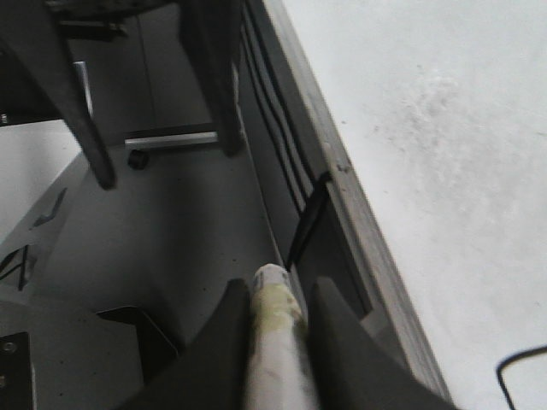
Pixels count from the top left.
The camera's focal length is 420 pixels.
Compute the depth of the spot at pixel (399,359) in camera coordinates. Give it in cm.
approx. 28.7 centimetres
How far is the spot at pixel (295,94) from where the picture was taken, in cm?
approx. 40.6 centimetres
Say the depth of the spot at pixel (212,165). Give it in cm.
approx. 141.5 centimetres
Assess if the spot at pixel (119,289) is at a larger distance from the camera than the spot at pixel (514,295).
yes
